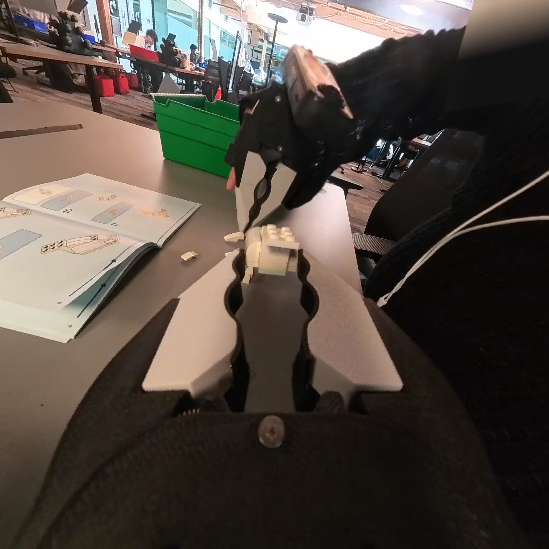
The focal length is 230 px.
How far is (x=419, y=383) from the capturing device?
0.209 ft

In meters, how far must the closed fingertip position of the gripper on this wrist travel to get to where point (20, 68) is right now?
6.596

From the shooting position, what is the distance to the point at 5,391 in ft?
0.427

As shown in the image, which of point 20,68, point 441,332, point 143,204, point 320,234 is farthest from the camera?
point 20,68

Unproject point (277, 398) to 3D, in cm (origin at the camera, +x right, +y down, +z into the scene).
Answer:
(0.2, 8.7, 16.3)

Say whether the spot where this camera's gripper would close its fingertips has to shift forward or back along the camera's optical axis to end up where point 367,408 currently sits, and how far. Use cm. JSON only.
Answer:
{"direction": "back", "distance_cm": 9.3}

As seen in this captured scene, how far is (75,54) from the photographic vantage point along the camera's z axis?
2.284 meters

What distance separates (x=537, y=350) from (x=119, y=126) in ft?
2.539

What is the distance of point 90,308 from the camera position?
0.569 feet

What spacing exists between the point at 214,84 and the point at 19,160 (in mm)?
4840

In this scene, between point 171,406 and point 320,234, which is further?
point 320,234

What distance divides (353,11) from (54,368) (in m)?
7.128

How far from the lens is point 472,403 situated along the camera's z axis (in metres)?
0.139

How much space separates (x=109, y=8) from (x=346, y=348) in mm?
7499

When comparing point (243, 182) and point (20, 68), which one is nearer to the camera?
point (243, 182)

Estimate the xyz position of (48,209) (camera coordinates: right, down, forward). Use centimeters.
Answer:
(-24.6, -7.1, 25.0)

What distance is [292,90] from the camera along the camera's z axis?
18.0cm

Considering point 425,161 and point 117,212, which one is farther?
point 425,161

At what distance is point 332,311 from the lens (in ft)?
0.288

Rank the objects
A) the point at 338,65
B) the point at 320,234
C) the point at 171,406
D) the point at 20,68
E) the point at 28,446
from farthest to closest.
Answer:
the point at 20,68 > the point at 320,234 > the point at 338,65 > the point at 28,446 > the point at 171,406

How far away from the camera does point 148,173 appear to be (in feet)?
1.281

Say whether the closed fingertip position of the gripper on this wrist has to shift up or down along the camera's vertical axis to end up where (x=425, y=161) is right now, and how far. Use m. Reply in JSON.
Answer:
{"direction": "up", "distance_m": 0.401}

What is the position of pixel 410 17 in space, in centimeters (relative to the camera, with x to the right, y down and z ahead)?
(244.7, -461.0, 413.7)

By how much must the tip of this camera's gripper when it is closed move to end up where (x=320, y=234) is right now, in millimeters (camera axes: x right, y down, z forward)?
(75, -51, 222)

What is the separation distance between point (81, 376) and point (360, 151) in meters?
0.379

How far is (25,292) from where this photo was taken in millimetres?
152

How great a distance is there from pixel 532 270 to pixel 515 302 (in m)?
0.023
